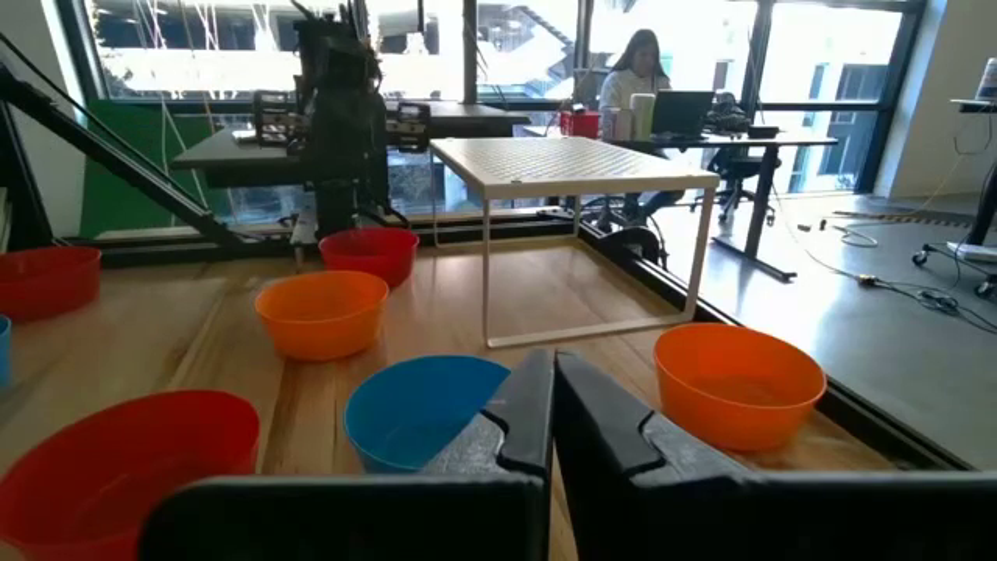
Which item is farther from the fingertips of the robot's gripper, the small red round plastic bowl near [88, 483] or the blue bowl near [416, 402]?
small red round plastic bowl
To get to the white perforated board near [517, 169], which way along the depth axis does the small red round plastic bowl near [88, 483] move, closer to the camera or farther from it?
farther
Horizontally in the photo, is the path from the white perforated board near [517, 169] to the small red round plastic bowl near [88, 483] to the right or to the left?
left
